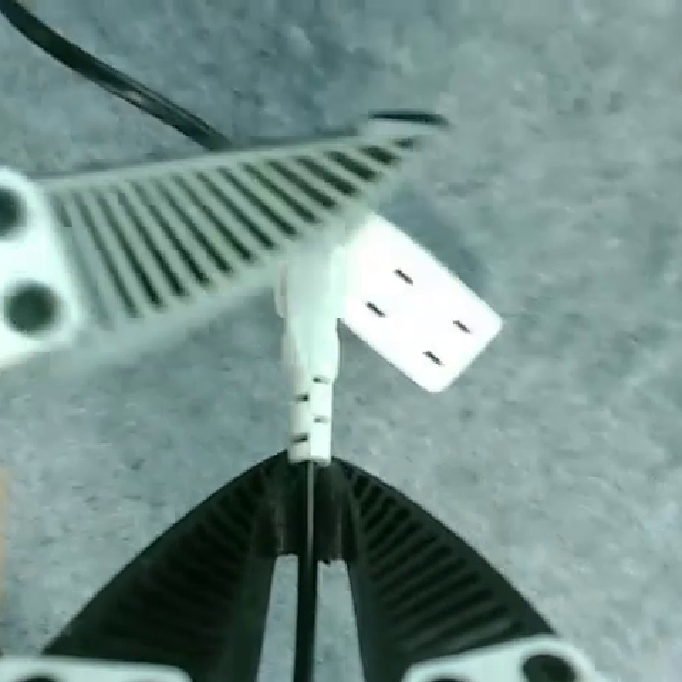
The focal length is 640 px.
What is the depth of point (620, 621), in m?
0.224
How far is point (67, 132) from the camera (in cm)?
17.5
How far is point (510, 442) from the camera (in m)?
0.204
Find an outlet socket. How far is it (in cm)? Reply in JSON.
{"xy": [419, 326], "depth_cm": 17.2}
